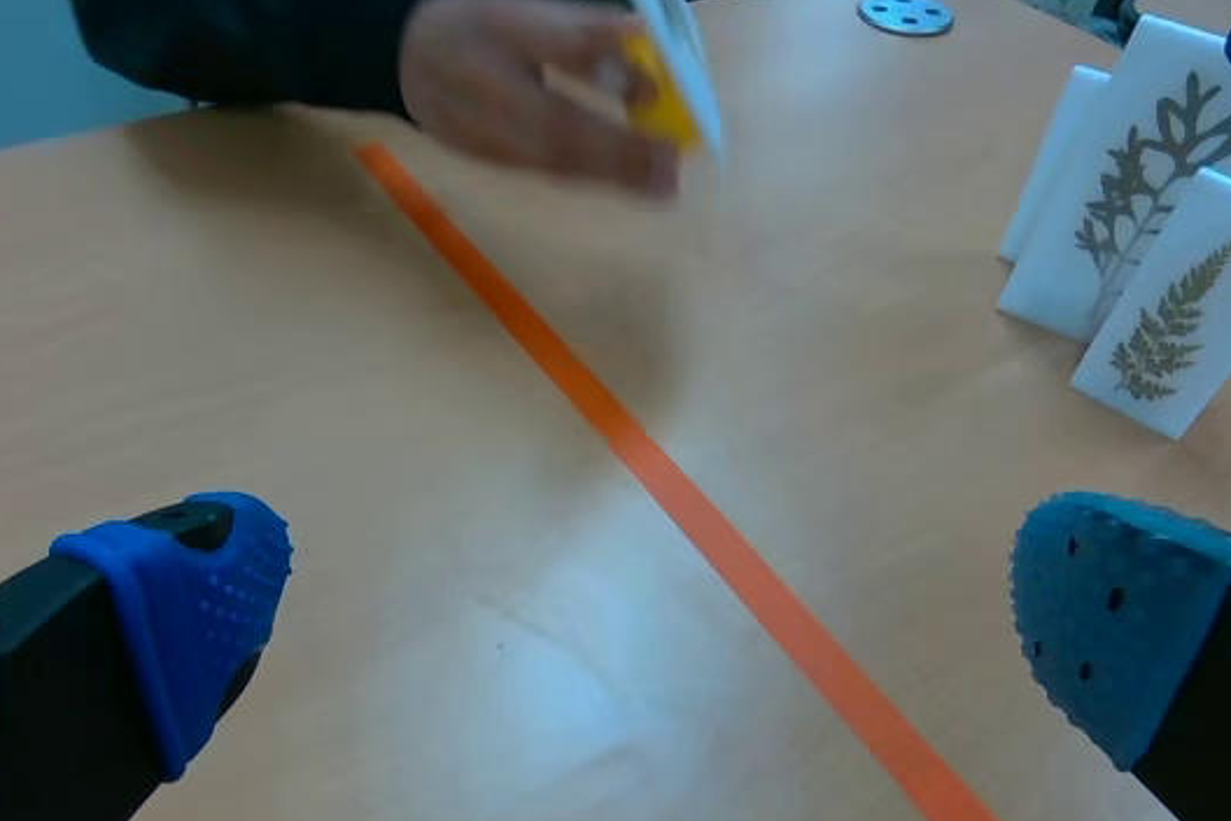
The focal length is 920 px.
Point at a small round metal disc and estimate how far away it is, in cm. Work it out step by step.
Location: (901, 12)
Edge pixels: (861, 15), (952, 15)
Size in pixels = 952 − 861 = 91 px
Real size ≈ 7.0 cm
Depth = focal length × real size ÷ size in pixels = 920 × 7.0 ÷ 91 = 70.8 cm
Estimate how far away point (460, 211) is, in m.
0.50
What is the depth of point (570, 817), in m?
0.29
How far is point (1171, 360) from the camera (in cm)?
40.1
